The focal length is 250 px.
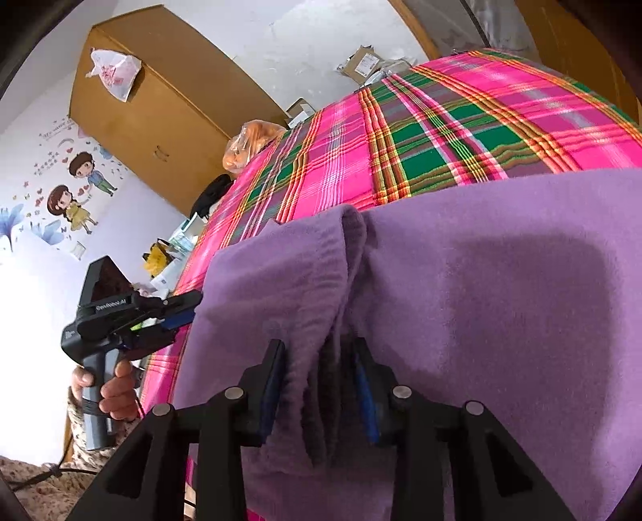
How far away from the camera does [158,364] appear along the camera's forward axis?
31.4 cm

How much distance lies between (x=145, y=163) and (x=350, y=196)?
1585mm

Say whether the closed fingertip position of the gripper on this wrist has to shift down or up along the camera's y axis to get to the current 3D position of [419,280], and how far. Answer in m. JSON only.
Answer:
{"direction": "up", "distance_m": 0.037}

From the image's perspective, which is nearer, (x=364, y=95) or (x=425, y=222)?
(x=425, y=222)

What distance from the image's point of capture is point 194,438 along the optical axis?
6.1 centimetres

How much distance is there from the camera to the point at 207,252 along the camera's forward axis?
1.336ft

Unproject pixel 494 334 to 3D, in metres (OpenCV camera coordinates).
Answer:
(0.072, 0.022, 0.080)

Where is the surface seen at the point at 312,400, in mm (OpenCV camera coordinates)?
(-3, 53, 101)

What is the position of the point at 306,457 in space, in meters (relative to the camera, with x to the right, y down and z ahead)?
(-0.005, 0.079, 0.090)

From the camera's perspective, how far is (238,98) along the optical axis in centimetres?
101.8

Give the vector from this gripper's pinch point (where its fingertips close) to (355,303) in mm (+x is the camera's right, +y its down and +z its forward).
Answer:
(18, -25, 0)

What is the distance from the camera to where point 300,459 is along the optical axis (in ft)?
0.29

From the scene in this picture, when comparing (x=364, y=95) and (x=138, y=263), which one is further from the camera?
(x=138, y=263)

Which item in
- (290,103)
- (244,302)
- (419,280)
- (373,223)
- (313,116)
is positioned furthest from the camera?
(290,103)

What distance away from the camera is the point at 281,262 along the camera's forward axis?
161 millimetres

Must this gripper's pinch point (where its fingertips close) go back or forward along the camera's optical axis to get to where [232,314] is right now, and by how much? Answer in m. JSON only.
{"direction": "forward", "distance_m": 0.039}

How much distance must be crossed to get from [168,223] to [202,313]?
1.64 meters

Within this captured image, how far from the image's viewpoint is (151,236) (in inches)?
53.49

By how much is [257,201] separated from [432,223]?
0.32 m

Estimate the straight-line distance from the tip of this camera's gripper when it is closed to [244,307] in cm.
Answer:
6.5

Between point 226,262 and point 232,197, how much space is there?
1.178 ft

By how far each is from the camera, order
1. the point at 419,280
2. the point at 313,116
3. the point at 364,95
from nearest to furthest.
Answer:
the point at 419,280, the point at 364,95, the point at 313,116

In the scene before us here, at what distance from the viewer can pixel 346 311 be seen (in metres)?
0.13

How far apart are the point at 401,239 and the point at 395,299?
0.04m

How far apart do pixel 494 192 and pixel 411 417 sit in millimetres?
116

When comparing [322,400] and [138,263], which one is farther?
[138,263]

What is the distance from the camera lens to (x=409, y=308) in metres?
0.11
